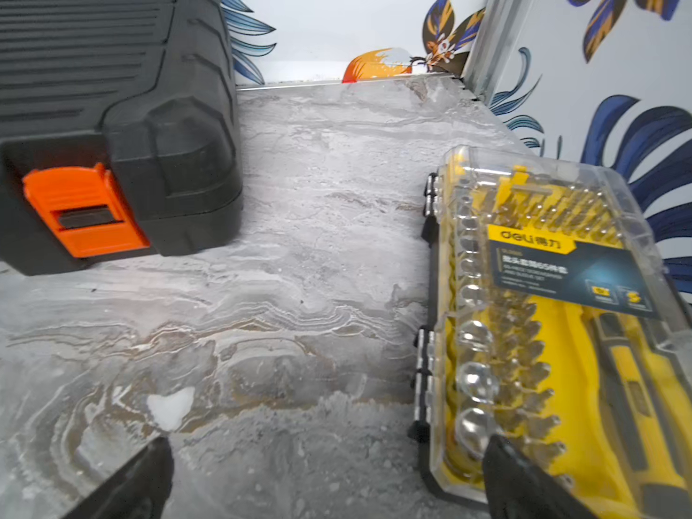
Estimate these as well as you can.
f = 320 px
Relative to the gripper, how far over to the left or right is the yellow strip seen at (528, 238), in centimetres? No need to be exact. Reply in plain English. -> With respect to the gripper tips, the lateral displacement of the yellow strip seen at (528, 238) is 11 centimetres to the right.
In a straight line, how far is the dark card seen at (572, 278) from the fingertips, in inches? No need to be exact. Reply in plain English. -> From the fingertips, the distance to the dark card seen at (572, 278) comes to 6 inches.
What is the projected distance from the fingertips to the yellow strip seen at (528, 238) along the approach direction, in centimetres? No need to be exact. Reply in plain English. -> Moving straight along its axis, the tool tip reaches the level of the yellow strip seen at (528, 238) after 11 centimetres.
